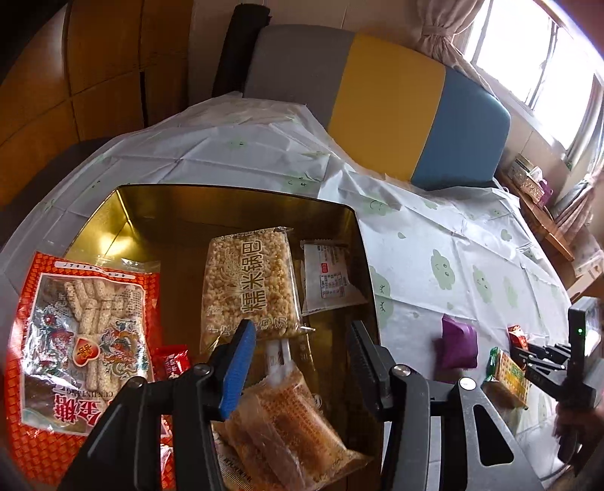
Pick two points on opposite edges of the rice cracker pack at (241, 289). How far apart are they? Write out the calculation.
True size ≈ 7.4 cm
Endpoints: (201, 294), (295, 284)
Size in the image = √((295 − 201)² + (294 − 284)²) = 95 px
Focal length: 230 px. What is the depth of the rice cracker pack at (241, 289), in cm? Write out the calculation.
Distance = focal length × true size / size in the image = 230 × 7.4 / 95 = 17.9 cm
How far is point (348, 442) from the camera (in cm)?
12.8
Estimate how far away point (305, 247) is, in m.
0.22
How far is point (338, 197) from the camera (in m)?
0.32
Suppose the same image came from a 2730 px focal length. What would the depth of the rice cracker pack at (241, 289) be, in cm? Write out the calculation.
Distance = focal length × true size / size in the image = 2730 × 7.4 / 95 = 212.7 cm
